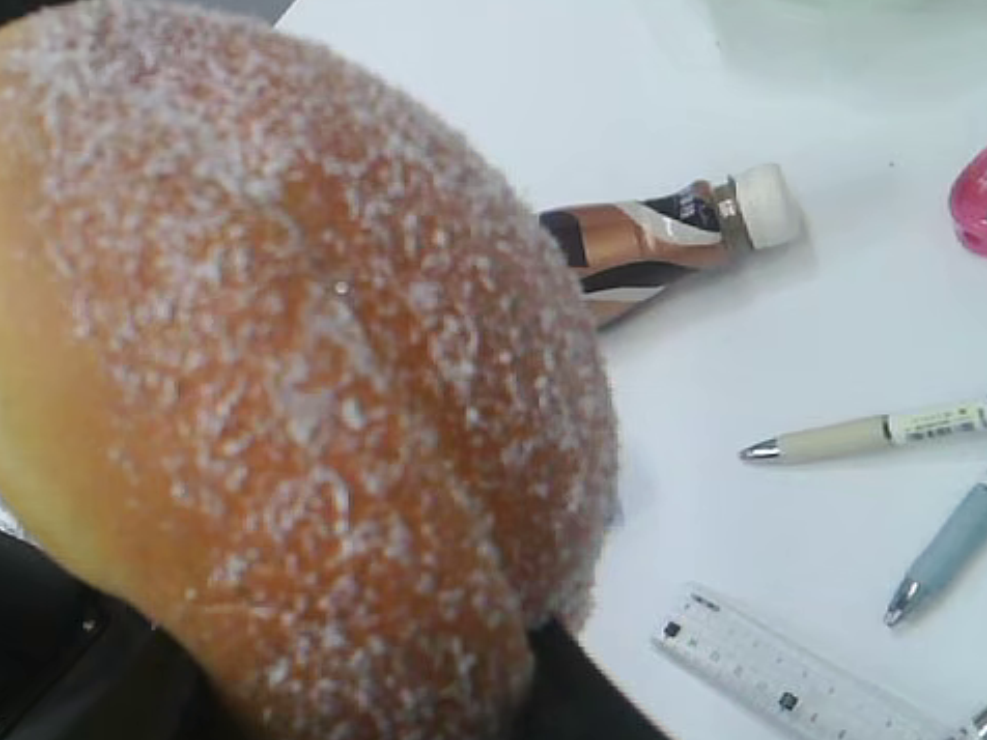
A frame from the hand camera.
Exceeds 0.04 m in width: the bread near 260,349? Yes.
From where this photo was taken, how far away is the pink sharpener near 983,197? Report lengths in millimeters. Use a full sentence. The pink sharpener near 983,197 lies at roughly 375 mm from the camera.
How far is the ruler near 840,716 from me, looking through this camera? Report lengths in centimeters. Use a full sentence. From the lens, the ruler near 840,716 is about 34.0 cm away.
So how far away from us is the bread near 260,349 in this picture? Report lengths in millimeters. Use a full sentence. Seen from the camera, the bread near 260,349 lies at a depth of 84 mm.
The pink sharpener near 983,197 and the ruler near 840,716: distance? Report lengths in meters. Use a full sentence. In the real scene, the pink sharpener near 983,197 and the ruler near 840,716 are separated by 0.195 m, point to point.
